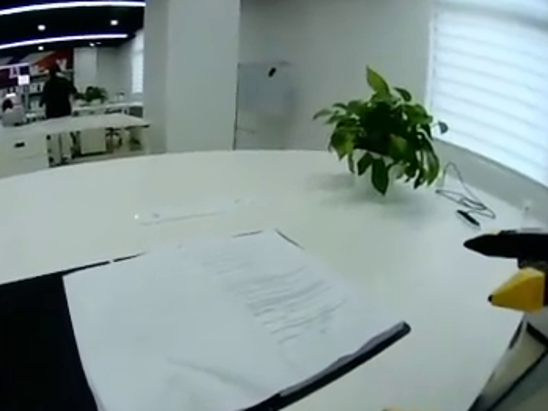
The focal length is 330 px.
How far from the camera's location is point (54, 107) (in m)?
3.57

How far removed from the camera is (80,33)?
17.581ft

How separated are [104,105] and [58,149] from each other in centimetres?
117.4

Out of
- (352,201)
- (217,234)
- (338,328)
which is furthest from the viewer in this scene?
(352,201)

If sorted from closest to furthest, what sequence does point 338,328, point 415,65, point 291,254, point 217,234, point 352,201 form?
point 338,328
point 291,254
point 217,234
point 352,201
point 415,65

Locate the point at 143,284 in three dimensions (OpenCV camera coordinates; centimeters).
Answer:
(-16.6, 10.0, 38.9)

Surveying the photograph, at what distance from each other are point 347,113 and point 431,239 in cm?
48.8

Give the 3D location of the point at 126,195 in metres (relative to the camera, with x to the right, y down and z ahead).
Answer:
(-0.339, -0.032, 0.715)

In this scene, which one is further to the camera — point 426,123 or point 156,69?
point 156,69

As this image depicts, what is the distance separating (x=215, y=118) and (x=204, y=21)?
972mm

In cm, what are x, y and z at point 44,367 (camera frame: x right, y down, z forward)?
(-21.7, 15.3, 23.3)

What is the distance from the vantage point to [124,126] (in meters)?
2.25

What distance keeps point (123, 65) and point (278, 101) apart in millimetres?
4985

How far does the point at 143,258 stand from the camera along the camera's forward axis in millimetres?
450

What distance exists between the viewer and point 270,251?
51.9cm

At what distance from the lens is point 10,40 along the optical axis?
14.366 feet

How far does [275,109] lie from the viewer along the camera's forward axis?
137.05 inches

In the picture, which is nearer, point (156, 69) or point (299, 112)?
point (156, 69)

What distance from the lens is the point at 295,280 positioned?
44.8cm

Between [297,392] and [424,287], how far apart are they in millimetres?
333

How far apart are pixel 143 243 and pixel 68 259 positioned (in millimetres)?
127

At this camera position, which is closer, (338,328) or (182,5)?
(338,328)

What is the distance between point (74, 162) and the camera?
3944 mm
